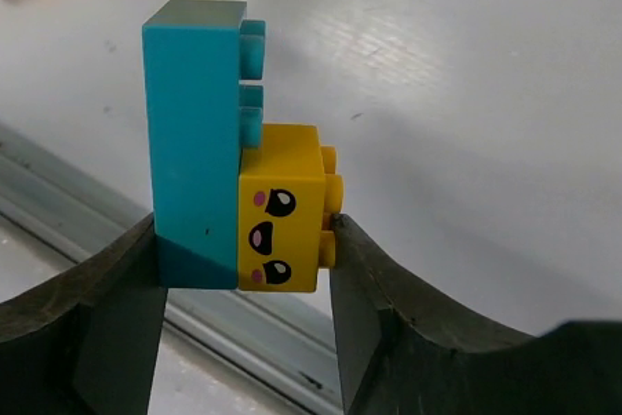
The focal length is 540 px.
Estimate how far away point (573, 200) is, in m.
0.26
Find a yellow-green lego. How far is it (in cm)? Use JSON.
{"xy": [290, 185], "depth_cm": 12.1}
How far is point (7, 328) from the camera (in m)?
0.07
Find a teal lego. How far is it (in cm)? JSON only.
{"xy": [200, 44], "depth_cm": 10.8}
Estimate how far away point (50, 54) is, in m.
0.36
